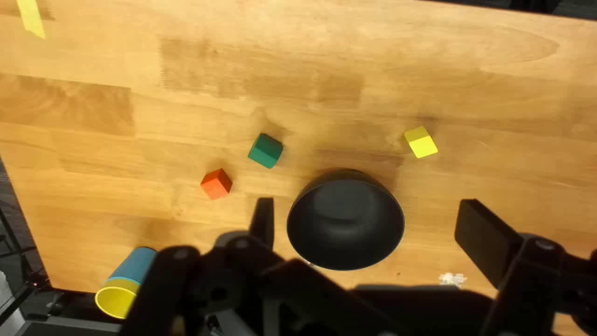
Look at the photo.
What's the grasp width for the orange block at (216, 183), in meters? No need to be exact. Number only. 0.04
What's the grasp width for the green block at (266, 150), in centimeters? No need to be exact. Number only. 4
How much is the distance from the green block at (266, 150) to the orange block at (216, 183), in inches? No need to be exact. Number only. 4
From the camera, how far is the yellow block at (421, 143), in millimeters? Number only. 462
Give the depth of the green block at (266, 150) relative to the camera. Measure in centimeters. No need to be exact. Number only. 48
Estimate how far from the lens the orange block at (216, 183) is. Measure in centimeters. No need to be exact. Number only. 52
